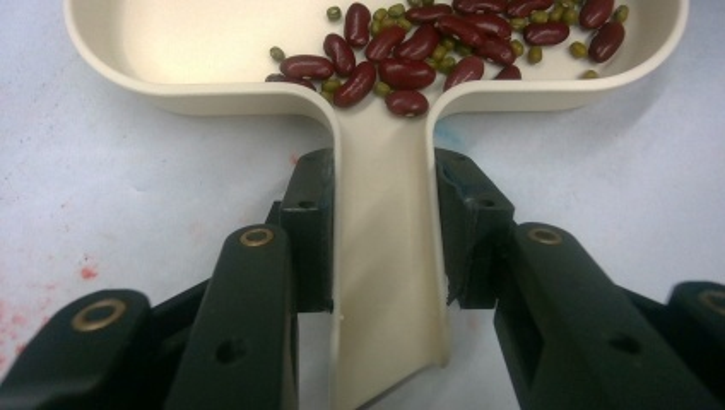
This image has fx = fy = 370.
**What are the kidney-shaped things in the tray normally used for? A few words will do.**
Cooking and eating

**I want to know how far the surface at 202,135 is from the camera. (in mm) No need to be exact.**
116 mm

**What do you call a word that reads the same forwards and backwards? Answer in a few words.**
A palindrome

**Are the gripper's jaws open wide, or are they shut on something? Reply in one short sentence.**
The jaws are closed on the cream-coloured handle between them.

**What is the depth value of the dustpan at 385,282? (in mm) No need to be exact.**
95 mm

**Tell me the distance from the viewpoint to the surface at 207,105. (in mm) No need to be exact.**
96 mm

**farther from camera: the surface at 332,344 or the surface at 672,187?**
The surface at 672,187

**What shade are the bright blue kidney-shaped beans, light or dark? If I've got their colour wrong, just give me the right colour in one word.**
Red

